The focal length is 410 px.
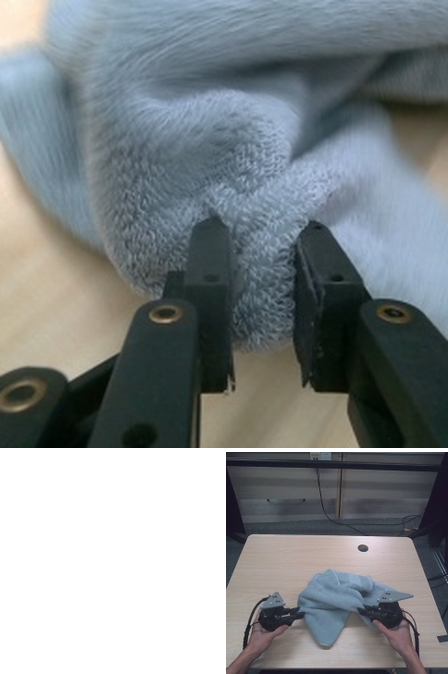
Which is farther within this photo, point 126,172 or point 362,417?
point 126,172

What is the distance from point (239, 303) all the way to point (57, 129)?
0.461ft

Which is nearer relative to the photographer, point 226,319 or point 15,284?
point 226,319

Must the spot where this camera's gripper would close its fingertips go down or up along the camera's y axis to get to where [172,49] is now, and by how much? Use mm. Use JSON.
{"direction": "up", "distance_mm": 59}

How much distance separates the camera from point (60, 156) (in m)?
0.189

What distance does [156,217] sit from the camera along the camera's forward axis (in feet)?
0.387

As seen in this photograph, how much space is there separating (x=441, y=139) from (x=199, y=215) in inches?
9.17

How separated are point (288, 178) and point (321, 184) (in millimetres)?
11

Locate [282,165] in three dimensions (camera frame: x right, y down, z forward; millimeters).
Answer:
(17, -17, 117)

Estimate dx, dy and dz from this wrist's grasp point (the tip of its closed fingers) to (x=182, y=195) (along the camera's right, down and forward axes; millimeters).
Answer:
(-20, -16, 5)

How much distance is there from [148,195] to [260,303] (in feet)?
0.147

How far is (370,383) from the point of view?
70mm

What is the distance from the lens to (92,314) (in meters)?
0.160

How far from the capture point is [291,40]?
0.139 m

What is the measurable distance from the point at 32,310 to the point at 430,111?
0.950 ft

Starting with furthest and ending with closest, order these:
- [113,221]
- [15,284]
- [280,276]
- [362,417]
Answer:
[15,284] → [113,221] → [280,276] → [362,417]

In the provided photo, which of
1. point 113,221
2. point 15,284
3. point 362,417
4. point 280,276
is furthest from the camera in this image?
point 15,284

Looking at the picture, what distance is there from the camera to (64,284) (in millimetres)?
166

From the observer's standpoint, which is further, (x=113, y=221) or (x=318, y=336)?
(x=113, y=221)

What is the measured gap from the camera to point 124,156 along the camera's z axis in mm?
112

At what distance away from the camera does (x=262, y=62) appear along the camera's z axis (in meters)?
0.144

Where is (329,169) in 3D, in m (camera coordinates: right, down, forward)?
(0.033, -0.017, 0.129)

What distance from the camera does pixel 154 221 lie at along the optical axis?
0.118 meters

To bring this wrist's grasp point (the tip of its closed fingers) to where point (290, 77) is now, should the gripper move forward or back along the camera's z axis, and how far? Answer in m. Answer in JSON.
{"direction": "forward", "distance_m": 0.049}

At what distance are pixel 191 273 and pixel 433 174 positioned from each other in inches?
8.84

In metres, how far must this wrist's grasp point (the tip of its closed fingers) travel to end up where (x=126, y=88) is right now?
0.058

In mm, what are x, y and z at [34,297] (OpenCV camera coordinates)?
(-76, 29, 160)
